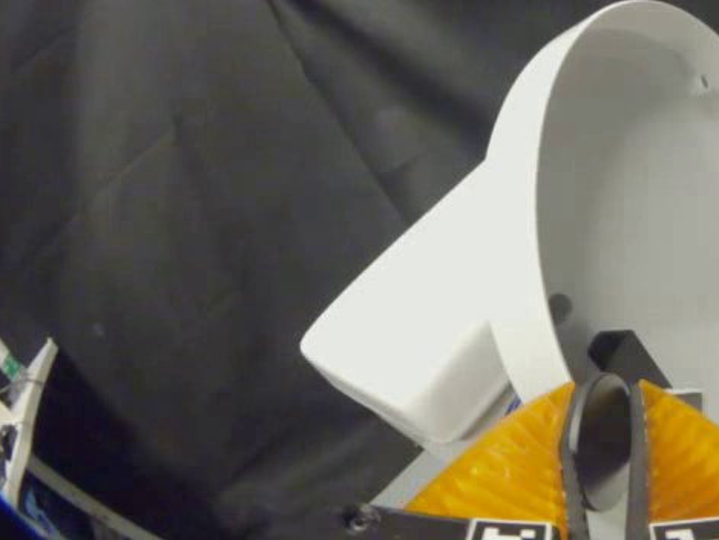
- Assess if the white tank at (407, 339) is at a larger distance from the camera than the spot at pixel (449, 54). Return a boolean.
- False
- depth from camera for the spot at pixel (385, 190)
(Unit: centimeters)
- Approximately 134.5 centimeters.
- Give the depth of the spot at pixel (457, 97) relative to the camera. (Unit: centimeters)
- Approximately 98.9 centimeters.
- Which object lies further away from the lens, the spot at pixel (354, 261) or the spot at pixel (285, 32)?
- The spot at pixel (354, 261).
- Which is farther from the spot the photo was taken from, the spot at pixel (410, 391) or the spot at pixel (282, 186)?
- The spot at pixel (282, 186).
